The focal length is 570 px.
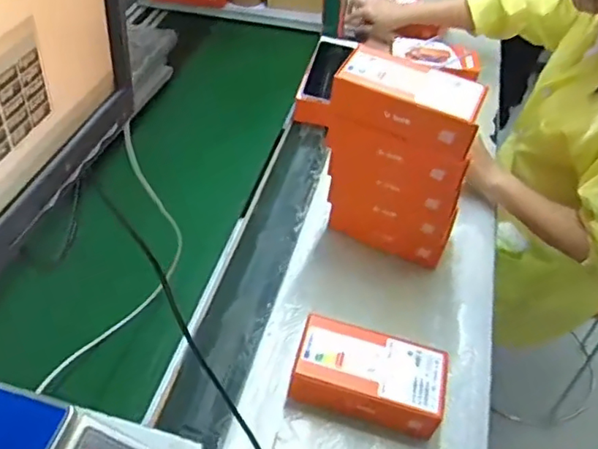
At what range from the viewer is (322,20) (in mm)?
1255

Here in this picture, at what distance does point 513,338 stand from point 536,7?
683 mm

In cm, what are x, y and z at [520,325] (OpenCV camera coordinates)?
(41.8, 19.0, 111.2)

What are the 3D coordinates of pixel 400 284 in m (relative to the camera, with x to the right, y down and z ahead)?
(0.152, 0.088, 0.867)

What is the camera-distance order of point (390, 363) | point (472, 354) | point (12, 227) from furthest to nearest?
point (472, 354)
point (390, 363)
point (12, 227)

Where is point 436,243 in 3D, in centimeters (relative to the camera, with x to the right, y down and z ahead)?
(20.1, 2.6, 84.9)

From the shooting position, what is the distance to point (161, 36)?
1.26 m

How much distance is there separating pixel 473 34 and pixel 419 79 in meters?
0.61

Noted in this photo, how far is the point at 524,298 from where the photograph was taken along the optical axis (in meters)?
1.07

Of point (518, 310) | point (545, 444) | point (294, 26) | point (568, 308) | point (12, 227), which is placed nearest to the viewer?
point (12, 227)

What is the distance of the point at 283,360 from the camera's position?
2.495ft

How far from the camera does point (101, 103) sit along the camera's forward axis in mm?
368

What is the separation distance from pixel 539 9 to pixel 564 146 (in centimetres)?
41.5

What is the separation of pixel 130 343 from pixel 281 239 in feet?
0.92

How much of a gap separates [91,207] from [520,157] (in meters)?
0.78

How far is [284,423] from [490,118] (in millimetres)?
849

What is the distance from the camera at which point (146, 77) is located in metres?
1.18

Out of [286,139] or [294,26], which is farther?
[294,26]

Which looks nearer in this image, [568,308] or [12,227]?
[12,227]

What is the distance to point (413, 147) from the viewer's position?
741 millimetres

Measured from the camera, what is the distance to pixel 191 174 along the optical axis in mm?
1596

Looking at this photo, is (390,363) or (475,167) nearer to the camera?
(390,363)

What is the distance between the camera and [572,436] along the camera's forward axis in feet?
4.75
